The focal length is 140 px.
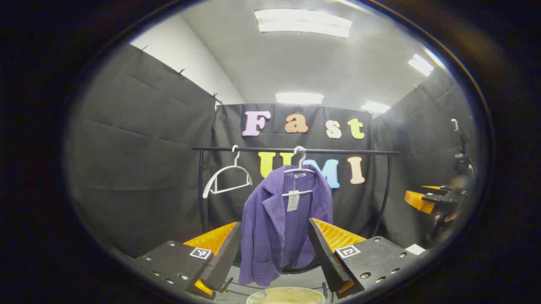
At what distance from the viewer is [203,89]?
1.308 meters

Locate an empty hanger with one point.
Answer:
(226,179)

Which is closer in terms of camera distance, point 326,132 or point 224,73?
point 326,132

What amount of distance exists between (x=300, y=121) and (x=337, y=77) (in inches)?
70.19

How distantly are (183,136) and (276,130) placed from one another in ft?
3.057

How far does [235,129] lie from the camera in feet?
4.612

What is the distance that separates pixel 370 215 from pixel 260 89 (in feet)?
11.196

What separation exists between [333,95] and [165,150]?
132.06 inches

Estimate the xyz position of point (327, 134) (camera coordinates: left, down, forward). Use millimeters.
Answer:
(-622, -244, 1354)

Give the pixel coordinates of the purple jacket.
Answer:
(281, 223)

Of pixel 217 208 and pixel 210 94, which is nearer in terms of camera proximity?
pixel 217 208

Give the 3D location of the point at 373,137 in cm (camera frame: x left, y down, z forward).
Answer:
(-92.5, -17.7, 94.4)

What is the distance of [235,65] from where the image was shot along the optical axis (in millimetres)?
2031

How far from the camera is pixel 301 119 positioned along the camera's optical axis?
1412 millimetres

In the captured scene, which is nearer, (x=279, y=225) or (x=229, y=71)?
(x=279, y=225)

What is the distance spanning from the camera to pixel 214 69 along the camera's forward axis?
68.10 inches

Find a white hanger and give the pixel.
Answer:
(299, 169)

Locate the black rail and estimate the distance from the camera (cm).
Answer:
(296, 150), 53.4 cm

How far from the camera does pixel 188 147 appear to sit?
1.081 meters

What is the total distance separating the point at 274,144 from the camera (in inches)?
53.22

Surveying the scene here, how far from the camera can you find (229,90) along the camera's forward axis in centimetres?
231.0
